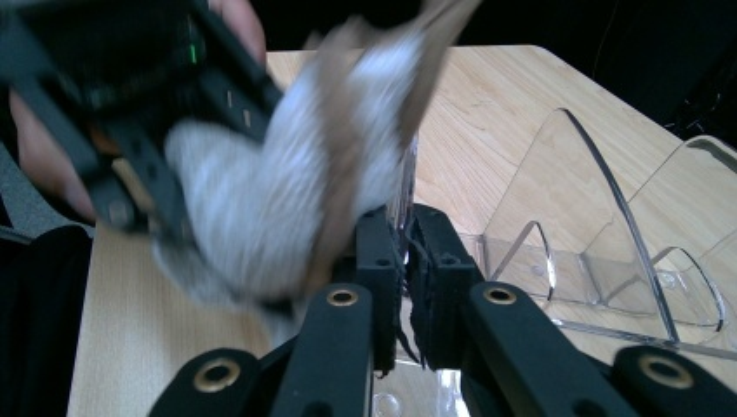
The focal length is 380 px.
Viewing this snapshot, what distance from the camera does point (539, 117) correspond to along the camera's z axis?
0.435 metres

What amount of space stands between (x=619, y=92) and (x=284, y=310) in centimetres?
165.6

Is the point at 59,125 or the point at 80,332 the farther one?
the point at 80,332

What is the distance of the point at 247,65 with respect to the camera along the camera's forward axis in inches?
5.57

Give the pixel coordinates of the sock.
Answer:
[296,190]

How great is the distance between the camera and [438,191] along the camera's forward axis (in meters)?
0.323

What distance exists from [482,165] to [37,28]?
320 millimetres

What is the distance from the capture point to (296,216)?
10.7 centimetres

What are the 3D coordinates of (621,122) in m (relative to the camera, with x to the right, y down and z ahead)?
(0.309, -0.106, 0.454)

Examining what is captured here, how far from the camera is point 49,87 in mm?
119

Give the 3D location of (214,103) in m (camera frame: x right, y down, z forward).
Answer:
(-0.056, -0.039, 0.138)

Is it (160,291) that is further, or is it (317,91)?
(160,291)

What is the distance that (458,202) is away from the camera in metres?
0.316

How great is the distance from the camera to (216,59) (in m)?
0.143

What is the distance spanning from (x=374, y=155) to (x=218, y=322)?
0.560ft

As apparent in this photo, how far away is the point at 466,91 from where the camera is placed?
459 mm

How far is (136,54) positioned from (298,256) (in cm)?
8.5

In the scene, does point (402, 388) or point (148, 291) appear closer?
point (402, 388)
